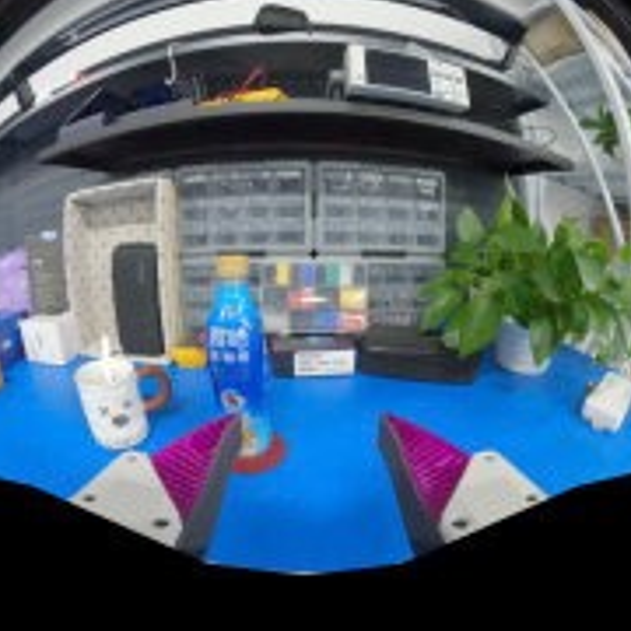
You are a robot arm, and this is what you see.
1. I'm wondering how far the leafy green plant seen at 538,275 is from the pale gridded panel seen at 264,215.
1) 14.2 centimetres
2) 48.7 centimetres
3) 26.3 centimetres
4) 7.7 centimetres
2
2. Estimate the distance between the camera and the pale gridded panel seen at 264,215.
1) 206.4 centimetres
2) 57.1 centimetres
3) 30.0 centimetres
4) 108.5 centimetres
2
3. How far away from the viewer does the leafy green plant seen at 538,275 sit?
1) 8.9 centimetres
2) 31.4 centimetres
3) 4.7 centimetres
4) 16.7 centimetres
2
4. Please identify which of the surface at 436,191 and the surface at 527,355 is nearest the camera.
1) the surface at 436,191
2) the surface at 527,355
2
